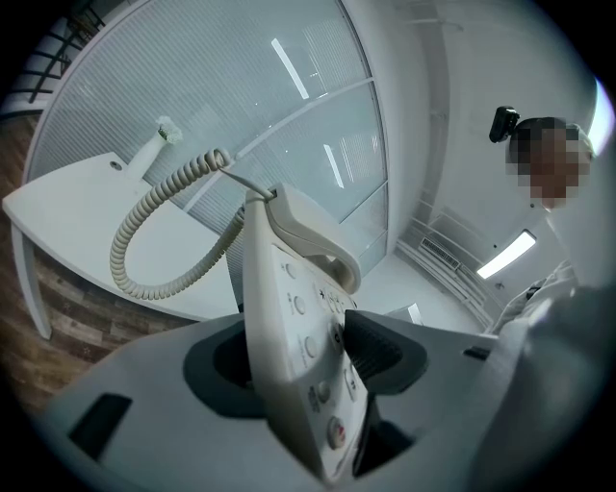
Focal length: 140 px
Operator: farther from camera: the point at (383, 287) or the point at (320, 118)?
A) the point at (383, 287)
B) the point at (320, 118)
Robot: A
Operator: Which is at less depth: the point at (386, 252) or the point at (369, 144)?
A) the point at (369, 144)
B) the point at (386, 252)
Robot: A
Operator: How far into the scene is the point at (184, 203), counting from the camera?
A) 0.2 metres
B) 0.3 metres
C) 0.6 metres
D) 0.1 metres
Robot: C
